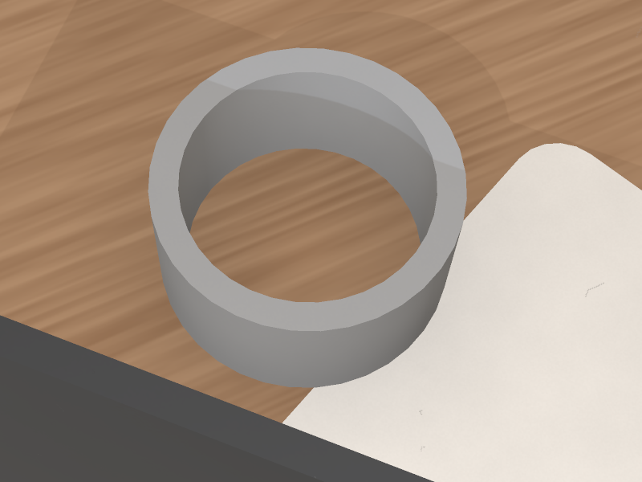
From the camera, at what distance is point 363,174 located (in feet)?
1.506

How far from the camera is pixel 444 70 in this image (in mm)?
478

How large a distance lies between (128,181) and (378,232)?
8.4 cm

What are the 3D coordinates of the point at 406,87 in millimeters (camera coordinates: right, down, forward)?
(26, -46, 417)

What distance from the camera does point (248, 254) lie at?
1.461 feet

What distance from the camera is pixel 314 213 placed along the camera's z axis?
0.452 m

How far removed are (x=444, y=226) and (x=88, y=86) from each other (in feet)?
0.474

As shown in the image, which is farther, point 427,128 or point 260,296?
point 427,128

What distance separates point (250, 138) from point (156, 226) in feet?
0.211

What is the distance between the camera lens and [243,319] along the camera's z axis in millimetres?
384

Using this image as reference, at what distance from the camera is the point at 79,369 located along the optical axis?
24.8 centimetres

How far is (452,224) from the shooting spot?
1.307 feet

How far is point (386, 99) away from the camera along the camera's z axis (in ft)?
1.368

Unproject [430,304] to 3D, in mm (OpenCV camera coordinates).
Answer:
(33, 19, 416)

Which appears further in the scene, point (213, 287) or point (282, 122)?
point (282, 122)

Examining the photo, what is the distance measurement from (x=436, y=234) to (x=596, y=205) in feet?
0.276

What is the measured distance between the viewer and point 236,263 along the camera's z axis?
44.4 centimetres

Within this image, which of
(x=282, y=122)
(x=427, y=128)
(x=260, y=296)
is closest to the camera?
(x=260, y=296)

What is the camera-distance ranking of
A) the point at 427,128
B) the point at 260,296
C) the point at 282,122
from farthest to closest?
1. the point at 282,122
2. the point at 427,128
3. the point at 260,296

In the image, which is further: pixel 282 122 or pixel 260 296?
pixel 282 122

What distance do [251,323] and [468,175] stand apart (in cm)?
11.2

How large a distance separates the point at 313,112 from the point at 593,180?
9.8 centimetres

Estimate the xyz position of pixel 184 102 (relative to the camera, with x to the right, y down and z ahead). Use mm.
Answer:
(-41, -42, 413)
